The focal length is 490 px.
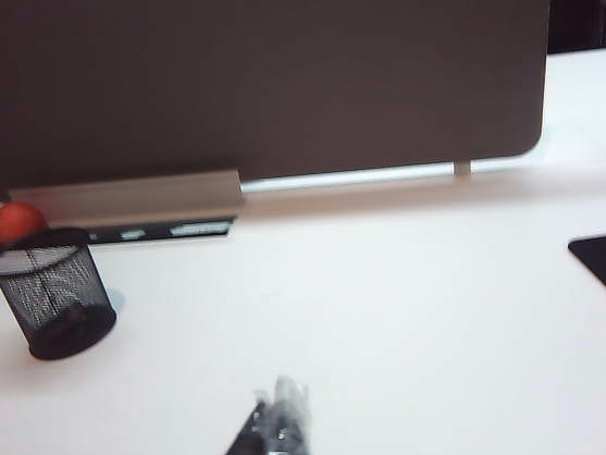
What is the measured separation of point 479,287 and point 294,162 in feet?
1.137

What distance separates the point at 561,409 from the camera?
1.111 feet

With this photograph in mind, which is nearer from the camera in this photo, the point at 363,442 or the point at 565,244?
the point at 363,442

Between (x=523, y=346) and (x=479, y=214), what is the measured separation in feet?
0.761

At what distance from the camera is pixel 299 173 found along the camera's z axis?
0.733 metres

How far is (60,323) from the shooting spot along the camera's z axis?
18.83 inches

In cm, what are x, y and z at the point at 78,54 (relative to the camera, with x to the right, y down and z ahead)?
(-30.6, -23.6, 68.6)

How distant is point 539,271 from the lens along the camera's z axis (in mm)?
480

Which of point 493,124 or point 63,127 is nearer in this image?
point 493,124

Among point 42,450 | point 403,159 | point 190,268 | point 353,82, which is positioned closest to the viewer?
point 42,450

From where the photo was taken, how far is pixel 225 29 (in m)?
0.641

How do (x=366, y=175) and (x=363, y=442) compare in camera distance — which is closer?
(x=363, y=442)

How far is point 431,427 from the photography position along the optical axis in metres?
0.344

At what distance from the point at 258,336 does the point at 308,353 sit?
0.056 meters

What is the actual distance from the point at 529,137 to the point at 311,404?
482mm

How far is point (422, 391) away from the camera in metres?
0.373

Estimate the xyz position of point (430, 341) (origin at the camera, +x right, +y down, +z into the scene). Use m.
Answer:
(0.108, 0.096, 0.418)

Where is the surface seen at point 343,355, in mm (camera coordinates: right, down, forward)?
(34, 108, 421)

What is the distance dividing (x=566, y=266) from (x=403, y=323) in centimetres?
17.9

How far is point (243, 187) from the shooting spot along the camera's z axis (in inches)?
31.03

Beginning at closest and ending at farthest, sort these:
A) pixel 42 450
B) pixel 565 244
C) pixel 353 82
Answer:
pixel 42 450 < pixel 565 244 < pixel 353 82

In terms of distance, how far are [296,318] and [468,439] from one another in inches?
7.60

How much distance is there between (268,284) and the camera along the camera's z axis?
0.535 m
